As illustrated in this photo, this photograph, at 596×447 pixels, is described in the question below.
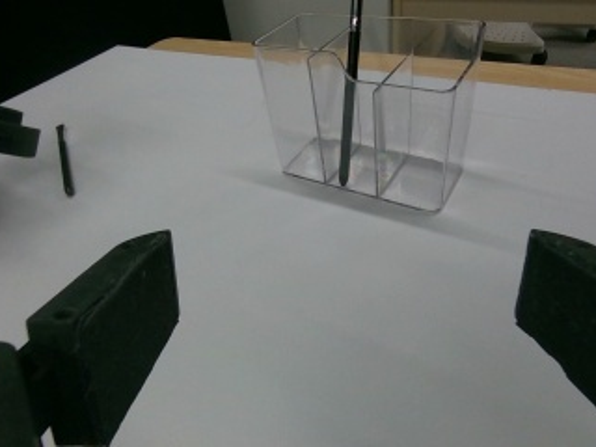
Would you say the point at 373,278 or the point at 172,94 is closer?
the point at 373,278

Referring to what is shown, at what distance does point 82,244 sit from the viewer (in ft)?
0.972

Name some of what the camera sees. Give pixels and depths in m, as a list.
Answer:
- organizer (367, 107): 0.234 m

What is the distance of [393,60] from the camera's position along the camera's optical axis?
0.268 metres

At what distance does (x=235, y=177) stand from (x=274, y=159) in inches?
1.46

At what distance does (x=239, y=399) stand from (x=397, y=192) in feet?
0.519

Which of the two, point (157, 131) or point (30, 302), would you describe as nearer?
point (30, 302)

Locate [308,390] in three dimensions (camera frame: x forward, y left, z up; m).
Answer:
(0.191, -0.005, -0.079)

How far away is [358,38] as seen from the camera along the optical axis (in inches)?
10.22

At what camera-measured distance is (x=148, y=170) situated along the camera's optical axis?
357 mm

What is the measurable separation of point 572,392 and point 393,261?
10.5 cm

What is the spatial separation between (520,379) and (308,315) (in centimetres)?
10.6

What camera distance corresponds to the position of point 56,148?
417mm

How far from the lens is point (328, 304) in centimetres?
22.4

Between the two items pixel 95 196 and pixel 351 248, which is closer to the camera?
pixel 351 248

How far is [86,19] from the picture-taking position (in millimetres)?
1315

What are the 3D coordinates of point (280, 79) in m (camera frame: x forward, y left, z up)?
(0.257, 0.011, 0.091)

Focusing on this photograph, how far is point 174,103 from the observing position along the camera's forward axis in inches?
17.73
